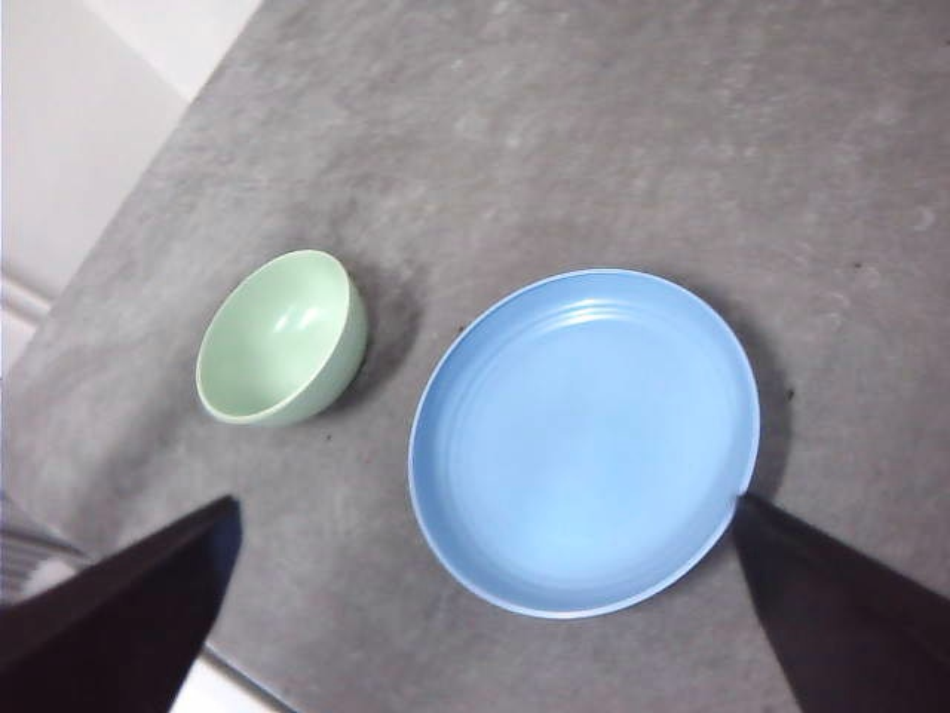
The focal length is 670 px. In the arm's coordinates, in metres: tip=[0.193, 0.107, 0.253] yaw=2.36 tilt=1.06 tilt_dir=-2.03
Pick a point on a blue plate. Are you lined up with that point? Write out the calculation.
Blue plate: at (582, 440)
Going straight down, the gripper lands at: (749, 693)
Error right in the image: about -0.061 m
Error up in the image: about 0.130 m
Image right, in the arm's axes = (cos(yaw), sin(yaw)) = (cos(2.36), sin(2.36)) = (-0.710, 0.704)
Image up, in the arm's axes = (-sin(yaw), cos(yaw)) = (-0.704, -0.710)
Move = error right * image right + error up * image up = -0.061 * (-0.710, 0.704) + 0.130 * (-0.704, -0.710) = (-0.048, -0.135) m
New position = tip + move = (0.193, 0.107) + (-0.048, -0.135) = (0.145, -0.028) m
Distance to move = sqrt((-0.048)^2 + (-0.135)^2) = 0.143 m
Lined up (within 0.02 m)? 0.143 >= 0.02, so no
